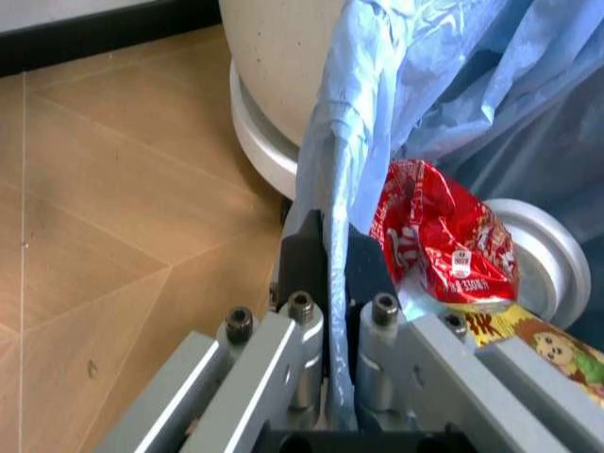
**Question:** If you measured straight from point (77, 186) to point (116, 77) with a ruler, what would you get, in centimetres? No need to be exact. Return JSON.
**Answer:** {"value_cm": 21}

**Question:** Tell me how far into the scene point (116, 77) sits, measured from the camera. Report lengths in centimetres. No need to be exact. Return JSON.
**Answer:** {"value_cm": 61}

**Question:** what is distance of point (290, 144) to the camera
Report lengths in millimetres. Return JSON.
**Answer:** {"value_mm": 426}

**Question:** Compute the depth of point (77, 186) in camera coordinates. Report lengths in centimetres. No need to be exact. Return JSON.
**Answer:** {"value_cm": 50}

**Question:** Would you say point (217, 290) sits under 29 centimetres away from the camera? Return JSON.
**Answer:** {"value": false}

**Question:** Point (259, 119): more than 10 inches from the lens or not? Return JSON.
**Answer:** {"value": true}

